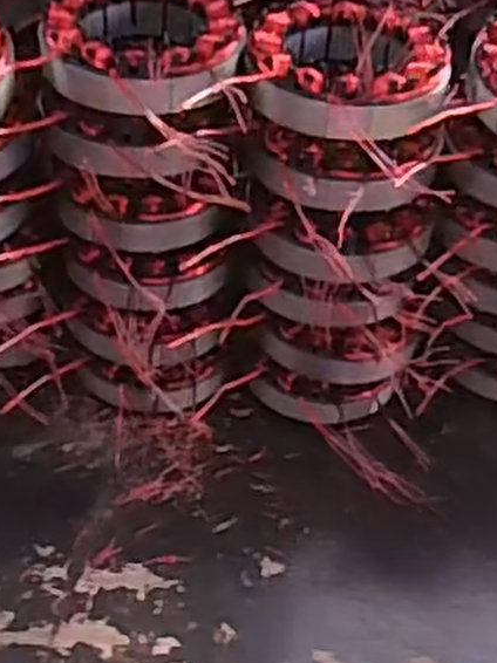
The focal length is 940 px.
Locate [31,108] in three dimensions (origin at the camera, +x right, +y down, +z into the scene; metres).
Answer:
(-0.098, -0.100, 0.427)

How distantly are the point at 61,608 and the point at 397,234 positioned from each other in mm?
228

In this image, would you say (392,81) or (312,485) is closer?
(392,81)

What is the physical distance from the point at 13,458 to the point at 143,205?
5.89 inches

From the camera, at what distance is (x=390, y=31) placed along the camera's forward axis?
1.433 feet

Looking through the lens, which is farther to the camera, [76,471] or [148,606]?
[76,471]

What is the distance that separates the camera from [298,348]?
470 mm

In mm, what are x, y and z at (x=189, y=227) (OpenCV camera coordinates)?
(-28, -49, 449)

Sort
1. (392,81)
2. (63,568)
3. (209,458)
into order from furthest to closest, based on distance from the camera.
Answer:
1. (209,458)
2. (63,568)
3. (392,81)

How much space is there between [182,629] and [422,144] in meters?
0.24

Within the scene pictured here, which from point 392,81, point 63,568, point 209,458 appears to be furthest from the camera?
point 209,458

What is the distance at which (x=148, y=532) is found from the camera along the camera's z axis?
0.45 meters

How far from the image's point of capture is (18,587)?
427 millimetres

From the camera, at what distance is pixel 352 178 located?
40.2 centimetres

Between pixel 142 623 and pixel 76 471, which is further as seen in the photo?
pixel 76 471

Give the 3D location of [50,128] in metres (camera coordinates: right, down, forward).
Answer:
(-0.087, -0.089, 0.419)

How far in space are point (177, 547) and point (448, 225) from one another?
201mm

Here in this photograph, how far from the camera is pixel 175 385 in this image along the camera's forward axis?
47.9 centimetres

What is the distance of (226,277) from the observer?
1.549 ft

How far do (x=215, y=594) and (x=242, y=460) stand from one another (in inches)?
3.09

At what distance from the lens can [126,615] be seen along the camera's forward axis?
16.59 inches

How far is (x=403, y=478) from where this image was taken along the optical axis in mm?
473

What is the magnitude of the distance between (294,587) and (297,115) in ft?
0.70
